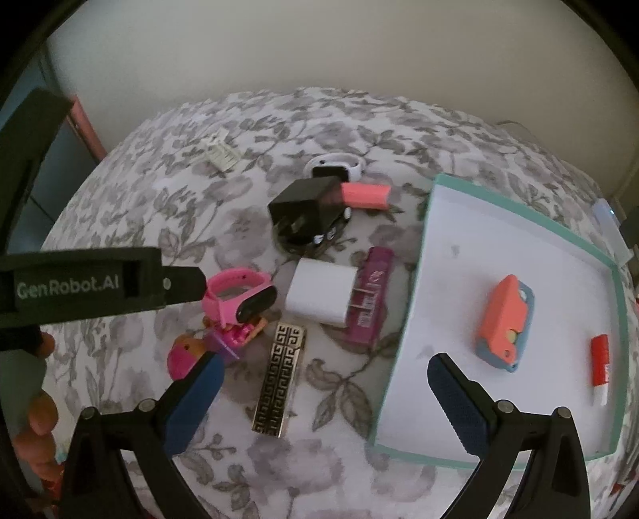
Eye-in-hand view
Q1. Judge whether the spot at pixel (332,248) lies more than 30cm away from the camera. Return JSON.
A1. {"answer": false}

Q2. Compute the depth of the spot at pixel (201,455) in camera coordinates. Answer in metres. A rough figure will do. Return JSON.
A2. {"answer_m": 0.14}

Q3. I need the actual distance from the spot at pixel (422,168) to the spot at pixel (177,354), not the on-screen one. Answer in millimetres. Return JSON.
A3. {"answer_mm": 302}

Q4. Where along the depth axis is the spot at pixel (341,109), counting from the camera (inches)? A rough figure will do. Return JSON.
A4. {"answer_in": 13}

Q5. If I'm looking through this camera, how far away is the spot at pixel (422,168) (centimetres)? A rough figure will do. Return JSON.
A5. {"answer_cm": 25}

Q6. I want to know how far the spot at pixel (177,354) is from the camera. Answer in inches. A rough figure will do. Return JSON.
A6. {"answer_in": 6}

